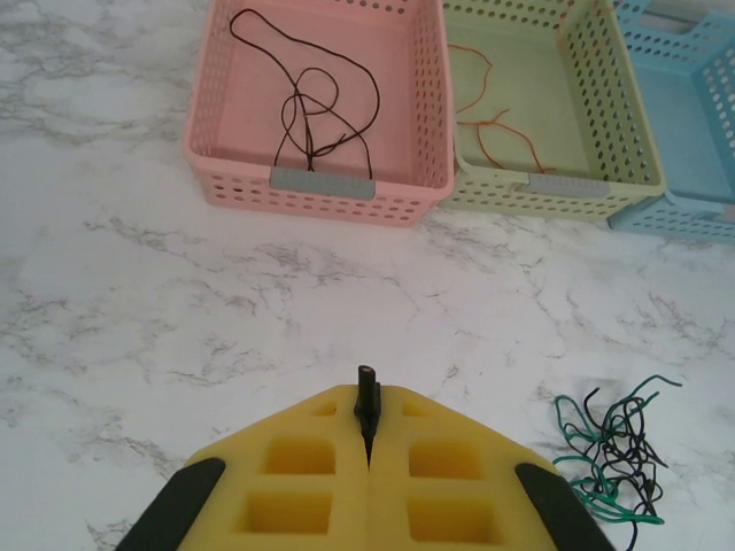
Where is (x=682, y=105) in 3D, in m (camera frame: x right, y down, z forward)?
(0.424, -0.227, 0.592)

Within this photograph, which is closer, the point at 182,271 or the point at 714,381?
the point at 182,271

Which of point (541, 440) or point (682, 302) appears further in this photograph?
point (682, 302)

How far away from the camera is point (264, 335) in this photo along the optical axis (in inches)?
14.48

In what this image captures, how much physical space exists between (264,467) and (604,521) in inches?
16.08

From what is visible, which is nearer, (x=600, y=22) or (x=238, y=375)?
(x=238, y=375)

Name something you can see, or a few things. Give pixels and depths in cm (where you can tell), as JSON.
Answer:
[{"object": "marble table", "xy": [139, 288], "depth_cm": 36.0}, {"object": "black wire", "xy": [368, 392]}]

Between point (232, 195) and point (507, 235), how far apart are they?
27.0cm

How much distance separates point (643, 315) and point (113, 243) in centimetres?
50.8

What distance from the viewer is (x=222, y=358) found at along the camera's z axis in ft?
1.16

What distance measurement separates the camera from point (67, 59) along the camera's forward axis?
1.386 feet

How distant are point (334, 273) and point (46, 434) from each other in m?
0.24

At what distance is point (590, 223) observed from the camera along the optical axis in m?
0.49

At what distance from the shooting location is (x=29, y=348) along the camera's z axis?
327 mm

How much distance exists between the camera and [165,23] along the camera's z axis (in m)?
0.46

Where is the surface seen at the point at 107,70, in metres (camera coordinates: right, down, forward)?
(-0.249, -0.197, 0.428)

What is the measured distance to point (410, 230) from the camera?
43.5 centimetres

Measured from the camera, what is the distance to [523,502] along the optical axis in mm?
57
